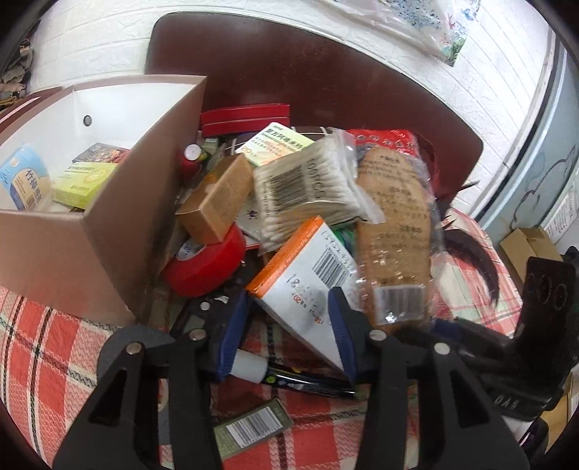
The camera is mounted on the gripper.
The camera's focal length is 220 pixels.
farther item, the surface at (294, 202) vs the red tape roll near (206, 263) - The surface at (294, 202)
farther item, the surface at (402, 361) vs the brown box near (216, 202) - The brown box near (216, 202)
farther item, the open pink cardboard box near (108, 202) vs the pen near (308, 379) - The pen
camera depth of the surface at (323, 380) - 13.6 cm
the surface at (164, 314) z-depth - 14.4 cm
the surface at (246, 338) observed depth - 15.3 cm
